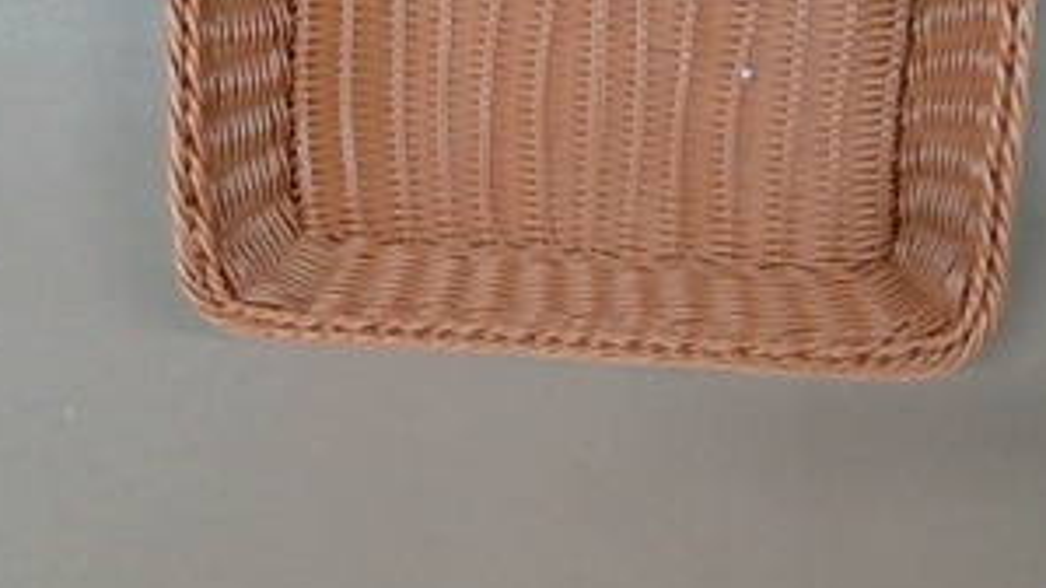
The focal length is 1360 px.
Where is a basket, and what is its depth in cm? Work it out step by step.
Pixel: (585, 47)
Edges: (173, 22), (1025, 75)
Span in pixels = sqrt((1025 - 173)**2 + (75 - 22)**2) = 854 px
Actual span ~ 34.3 cm
Distance = focal length * actual span / span in pixels = 1360 * 34.3 / 854 = 54.6 cm
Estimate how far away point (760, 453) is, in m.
0.635
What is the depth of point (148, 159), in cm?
61.8
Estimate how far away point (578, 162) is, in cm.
61.0
